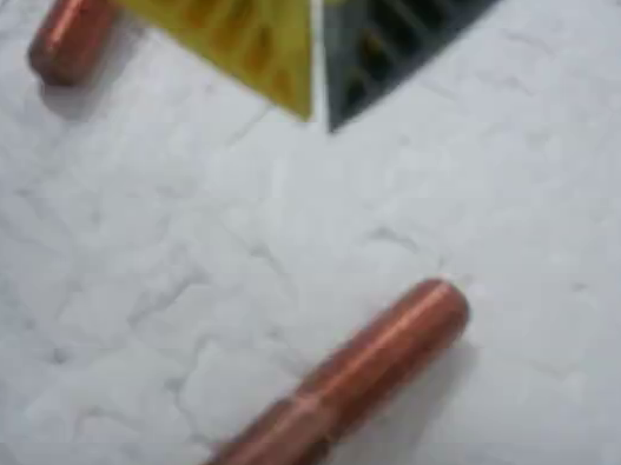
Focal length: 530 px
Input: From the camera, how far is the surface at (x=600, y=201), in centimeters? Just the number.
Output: 15.3
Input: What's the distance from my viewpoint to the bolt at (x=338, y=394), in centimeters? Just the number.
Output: 16.2
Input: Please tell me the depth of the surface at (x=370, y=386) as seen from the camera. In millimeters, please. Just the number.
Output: 162
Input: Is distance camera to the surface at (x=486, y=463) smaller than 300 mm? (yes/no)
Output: yes
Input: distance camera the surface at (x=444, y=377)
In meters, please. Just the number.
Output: 0.183
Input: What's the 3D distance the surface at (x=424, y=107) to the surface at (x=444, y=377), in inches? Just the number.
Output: 3.6
